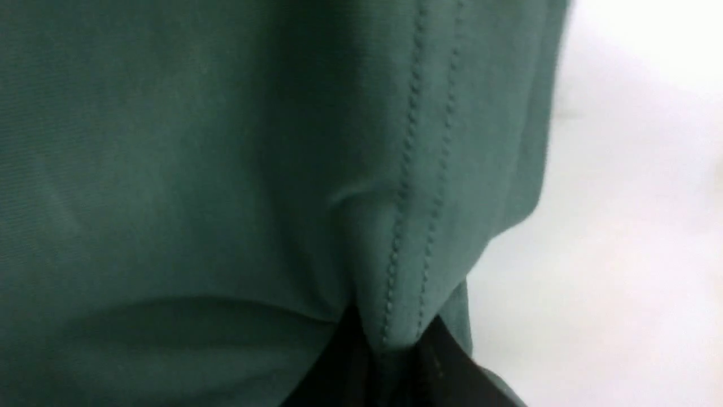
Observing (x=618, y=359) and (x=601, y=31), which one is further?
(x=618, y=359)

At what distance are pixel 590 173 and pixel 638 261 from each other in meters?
0.044

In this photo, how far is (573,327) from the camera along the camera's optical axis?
0.186 m

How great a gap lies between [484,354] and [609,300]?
0.049m

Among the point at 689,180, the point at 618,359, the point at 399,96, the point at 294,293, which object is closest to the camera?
the point at 399,96

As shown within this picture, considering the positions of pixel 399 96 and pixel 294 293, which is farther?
pixel 294 293

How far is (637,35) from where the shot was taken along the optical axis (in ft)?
0.458

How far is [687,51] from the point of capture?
145mm

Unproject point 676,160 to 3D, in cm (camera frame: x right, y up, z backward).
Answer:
(9.5, 1.6, -16.1)

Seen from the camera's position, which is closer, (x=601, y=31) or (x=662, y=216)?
(x=601, y=31)

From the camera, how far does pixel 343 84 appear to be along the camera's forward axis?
10.5 centimetres

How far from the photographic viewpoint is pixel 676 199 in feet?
0.553

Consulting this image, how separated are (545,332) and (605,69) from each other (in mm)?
92

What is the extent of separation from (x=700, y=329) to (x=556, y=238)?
86 mm

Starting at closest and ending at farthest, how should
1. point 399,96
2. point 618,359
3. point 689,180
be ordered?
point 399,96 → point 689,180 → point 618,359

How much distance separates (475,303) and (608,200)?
54 mm

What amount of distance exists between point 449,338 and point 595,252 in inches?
3.78

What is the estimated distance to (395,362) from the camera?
0.098 m

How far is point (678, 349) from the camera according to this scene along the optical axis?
204 mm

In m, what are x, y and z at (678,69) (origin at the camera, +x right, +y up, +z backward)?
(0.087, 0.041, -0.147)

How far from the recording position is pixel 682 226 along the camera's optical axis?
175mm

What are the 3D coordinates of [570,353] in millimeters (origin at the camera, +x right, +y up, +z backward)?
(73, -52, -191)

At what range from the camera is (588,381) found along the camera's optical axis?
200 millimetres
